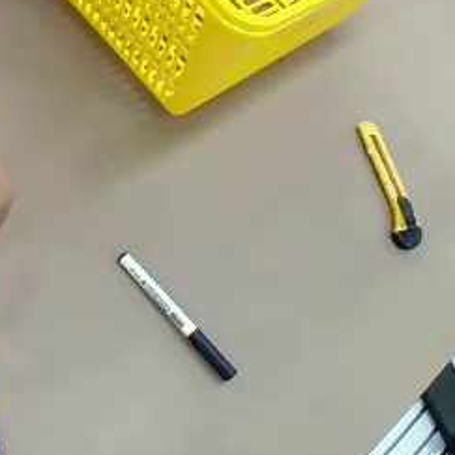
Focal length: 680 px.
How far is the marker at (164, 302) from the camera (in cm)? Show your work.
Actual size ~ 13.5 cm
Endpoints: (123, 255), (231, 377)
Apparent size = sqrt((231 - 123)**2 + (377 - 255)**2) = 163 px
Depth = focal length * actual size / apparent size = 680 * 13.5 / 163 = 56.3 cm
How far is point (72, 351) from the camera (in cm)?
53.1
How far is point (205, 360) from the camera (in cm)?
56.0
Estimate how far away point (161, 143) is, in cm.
61.6
